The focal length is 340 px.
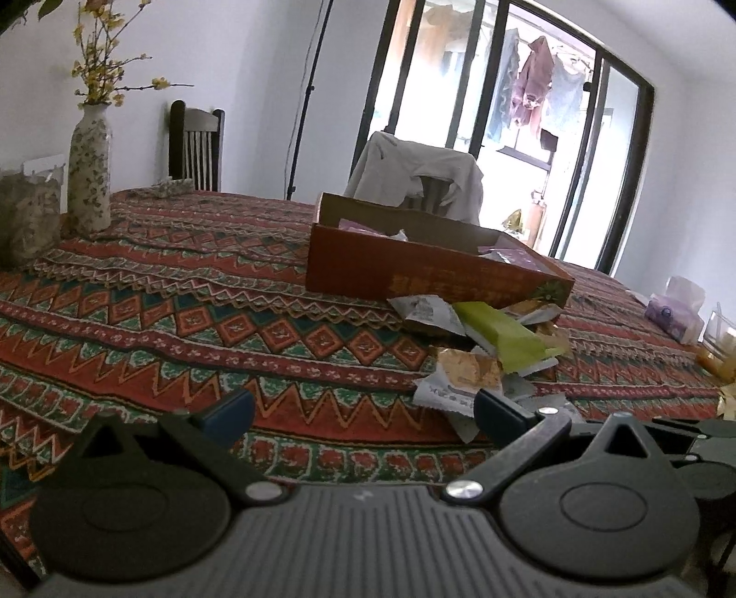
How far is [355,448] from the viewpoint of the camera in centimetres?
18.3

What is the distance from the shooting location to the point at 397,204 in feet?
4.265

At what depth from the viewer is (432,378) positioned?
0.211m

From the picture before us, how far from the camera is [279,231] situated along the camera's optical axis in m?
0.521

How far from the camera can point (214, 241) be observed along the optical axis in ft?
1.426

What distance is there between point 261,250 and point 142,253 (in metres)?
0.157

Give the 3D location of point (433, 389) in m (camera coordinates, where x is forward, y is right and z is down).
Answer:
(0.205, 0.042, 0.051)

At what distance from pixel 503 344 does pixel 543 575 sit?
23.3cm

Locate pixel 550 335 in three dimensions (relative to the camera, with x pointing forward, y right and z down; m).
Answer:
(0.324, 0.194, 0.031)

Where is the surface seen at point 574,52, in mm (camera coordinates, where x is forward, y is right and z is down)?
(2148, 1994, -2426)

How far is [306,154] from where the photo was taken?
183.4cm

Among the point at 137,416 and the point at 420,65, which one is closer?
the point at 137,416

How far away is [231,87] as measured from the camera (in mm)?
1113

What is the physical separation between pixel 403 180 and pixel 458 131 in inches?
42.55

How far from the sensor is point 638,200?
2.149 meters

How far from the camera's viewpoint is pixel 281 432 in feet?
0.598

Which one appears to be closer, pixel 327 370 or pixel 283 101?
pixel 327 370

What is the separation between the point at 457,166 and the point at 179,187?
102.1 centimetres

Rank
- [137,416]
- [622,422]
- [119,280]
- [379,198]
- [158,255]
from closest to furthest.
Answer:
[622,422]
[137,416]
[119,280]
[158,255]
[379,198]

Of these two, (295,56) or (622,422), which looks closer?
(622,422)

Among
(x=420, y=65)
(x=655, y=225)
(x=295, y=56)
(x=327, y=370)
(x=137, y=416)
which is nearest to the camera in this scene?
(x=137, y=416)

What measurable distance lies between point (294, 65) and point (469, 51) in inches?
45.16

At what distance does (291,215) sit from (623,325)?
0.660 m
